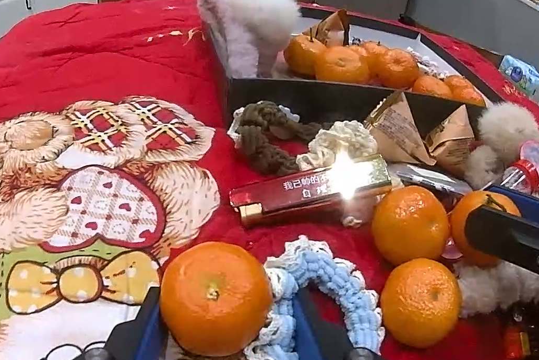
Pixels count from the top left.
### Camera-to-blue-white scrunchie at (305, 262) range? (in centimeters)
~12.1 centimetres

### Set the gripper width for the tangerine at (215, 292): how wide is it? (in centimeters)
~3.8 centimetres

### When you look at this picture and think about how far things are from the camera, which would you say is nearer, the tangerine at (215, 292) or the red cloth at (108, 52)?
the tangerine

